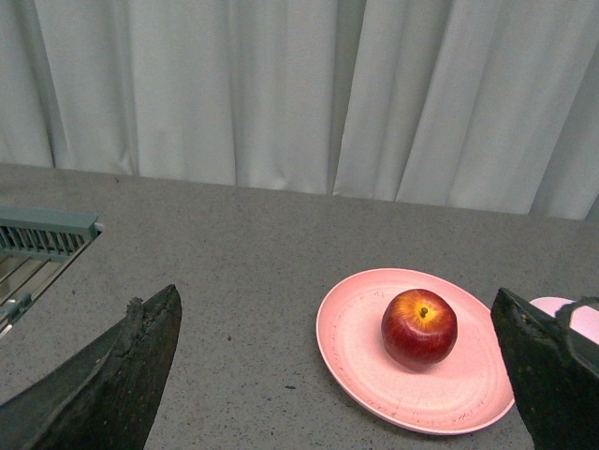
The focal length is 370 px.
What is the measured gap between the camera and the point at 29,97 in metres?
0.719

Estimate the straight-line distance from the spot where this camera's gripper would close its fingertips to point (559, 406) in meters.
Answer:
0.053

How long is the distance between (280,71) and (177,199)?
30.1 cm

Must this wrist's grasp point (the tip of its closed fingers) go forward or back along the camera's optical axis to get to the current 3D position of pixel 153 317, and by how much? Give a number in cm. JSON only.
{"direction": "back", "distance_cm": 1.9}

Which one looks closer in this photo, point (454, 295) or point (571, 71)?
point (454, 295)

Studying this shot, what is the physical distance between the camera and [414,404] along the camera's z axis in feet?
1.247

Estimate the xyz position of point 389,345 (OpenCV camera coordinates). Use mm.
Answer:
(96, 121, 395)

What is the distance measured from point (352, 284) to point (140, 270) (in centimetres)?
30.3

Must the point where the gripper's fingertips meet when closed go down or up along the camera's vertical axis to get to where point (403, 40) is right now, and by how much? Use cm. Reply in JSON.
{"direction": "up", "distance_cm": 32.4}

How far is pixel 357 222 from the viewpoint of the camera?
2.213 feet

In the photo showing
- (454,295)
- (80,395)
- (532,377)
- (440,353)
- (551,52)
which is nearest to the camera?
(80,395)

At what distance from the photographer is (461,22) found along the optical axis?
0.560m

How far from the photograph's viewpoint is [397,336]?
1.266 ft

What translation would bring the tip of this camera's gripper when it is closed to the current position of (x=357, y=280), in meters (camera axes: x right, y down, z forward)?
(0.068, 0.049, 0.400)

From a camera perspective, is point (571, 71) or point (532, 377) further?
point (571, 71)

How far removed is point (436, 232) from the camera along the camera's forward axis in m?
0.665

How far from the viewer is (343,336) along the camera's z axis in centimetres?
44.5

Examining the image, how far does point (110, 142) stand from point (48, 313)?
0.413 metres

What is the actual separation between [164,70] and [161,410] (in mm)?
558

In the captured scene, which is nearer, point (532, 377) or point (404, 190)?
point (532, 377)

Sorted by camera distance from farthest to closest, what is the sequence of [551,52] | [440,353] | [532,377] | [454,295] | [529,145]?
[529,145], [551,52], [454,295], [440,353], [532,377]

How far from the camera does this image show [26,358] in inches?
16.06

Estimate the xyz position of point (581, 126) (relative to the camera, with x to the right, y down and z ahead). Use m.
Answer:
(0.500, -0.185, 0.654)

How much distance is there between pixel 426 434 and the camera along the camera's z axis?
35.8cm

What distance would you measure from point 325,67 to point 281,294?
38.6 cm

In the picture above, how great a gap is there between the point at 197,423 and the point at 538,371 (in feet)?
1.147

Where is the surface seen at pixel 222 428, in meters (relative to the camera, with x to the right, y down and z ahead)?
(-0.073, 0.189, 0.354)
